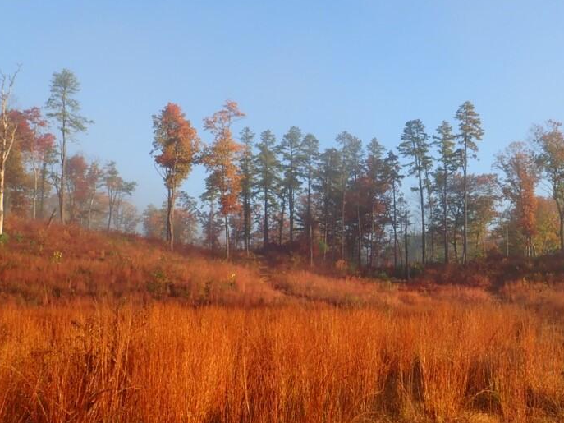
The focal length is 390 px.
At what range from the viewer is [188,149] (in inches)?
1413

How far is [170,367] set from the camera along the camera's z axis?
3502mm

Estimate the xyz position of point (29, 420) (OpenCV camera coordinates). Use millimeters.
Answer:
(-1980, 1673, 3211)

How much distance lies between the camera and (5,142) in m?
23.0

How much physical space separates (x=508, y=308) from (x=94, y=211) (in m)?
55.2

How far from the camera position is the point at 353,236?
43.1 m

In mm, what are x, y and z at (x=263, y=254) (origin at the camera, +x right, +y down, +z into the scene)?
(-1750, 4436, 39780)

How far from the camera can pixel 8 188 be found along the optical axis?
4223cm

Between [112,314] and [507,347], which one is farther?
[507,347]

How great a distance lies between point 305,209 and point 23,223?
1044 inches

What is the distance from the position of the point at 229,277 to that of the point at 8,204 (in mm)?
34893

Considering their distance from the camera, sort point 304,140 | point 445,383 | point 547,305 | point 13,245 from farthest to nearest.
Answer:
point 304,140
point 13,245
point 547,305
point 445,383

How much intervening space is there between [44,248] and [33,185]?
88.3 ft

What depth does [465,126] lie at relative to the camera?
33991 mm

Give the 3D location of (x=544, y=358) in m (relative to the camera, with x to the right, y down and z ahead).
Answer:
(3.82, 2.13, 5.10)

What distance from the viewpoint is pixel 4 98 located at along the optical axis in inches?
907

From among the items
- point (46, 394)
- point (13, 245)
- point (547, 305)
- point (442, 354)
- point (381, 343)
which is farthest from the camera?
point (13, 245)

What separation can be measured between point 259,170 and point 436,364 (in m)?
39.7

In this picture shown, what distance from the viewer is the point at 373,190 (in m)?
40.6

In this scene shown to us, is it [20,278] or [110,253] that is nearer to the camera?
[20,278]

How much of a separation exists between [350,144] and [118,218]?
47.2 metres

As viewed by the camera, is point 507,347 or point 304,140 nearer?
point 507,347

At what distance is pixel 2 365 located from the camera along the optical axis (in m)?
3.19
